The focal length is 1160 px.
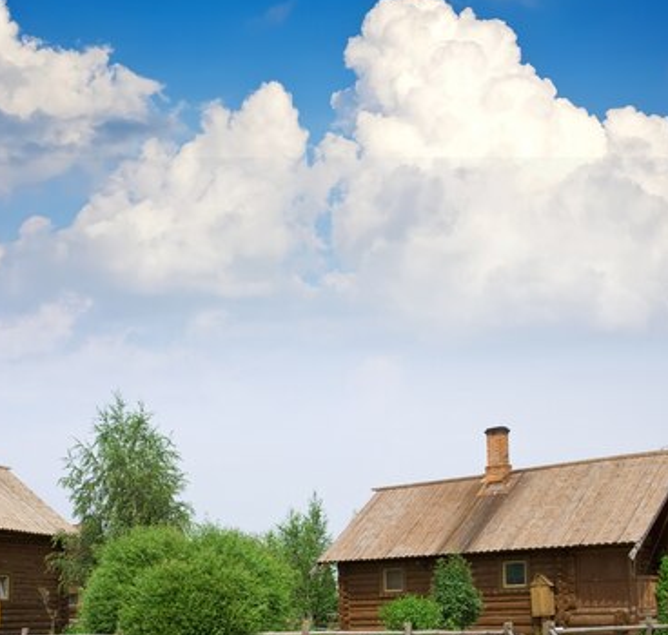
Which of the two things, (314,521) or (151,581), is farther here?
(314,521)

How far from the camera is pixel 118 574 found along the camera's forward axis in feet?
103

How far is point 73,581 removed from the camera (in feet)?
136

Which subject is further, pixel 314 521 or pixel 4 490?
pixel 314 521

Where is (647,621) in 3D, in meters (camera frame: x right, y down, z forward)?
(7.98, 7.79, 30.01)

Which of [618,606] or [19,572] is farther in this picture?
[19,572]

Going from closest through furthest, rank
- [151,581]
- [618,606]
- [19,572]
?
[151,581]
[618,606]
[19,572]

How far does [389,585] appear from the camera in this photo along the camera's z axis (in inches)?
1541

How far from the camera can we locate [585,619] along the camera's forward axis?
3437cm

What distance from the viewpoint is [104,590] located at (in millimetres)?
31076

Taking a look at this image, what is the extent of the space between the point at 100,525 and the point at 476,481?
14.0 meters

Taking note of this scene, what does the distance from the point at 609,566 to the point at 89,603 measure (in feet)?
49.4

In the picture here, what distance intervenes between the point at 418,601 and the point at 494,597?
144 inches

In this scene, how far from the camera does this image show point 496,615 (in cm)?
3632

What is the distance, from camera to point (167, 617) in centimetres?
2814

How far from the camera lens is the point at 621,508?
34.7m

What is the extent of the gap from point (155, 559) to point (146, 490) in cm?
1204

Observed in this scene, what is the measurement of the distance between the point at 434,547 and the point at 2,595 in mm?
14968

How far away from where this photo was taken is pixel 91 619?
31.1 m

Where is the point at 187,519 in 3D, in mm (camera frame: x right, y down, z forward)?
(-5590, 7767, 44055)

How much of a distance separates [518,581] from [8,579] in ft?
57.2

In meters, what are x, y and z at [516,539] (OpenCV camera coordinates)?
(5.57, 6.82, 35.79)

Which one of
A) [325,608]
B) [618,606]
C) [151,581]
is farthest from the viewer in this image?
[325,608]
